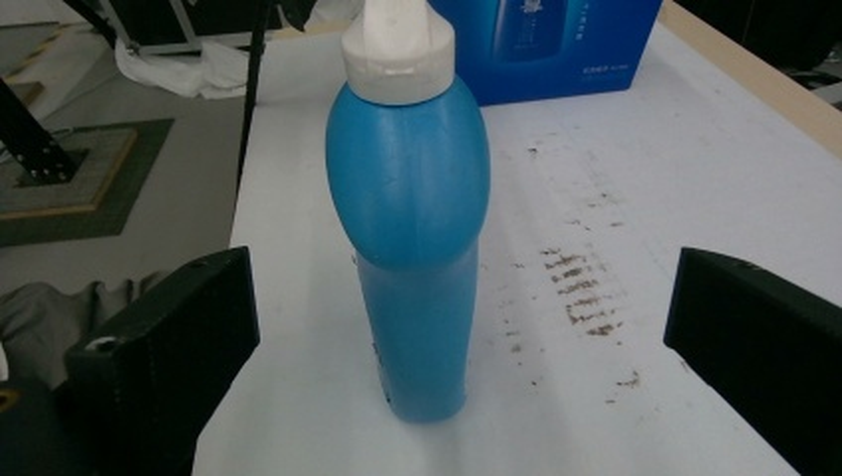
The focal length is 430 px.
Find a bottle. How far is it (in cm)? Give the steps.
Position in the image: (414, 229)
Endpoints: (336, 211), (485, 211)
Size in the image = 485 - 336 = 149 px
Actual size: about 4.4 cm
Distance from the camera = focal length * actual size / size in the image = 430 * 4.4 / 149 = 12.7 cm
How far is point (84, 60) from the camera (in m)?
2.011
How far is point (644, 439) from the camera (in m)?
0.222
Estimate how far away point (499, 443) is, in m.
0.224
